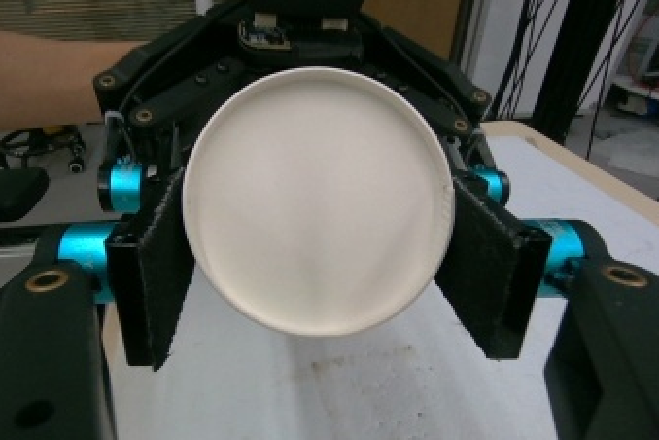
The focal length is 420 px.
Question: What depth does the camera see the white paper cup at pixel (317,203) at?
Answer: 90 millimetres

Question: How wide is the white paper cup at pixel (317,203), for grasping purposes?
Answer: 56 millimetres

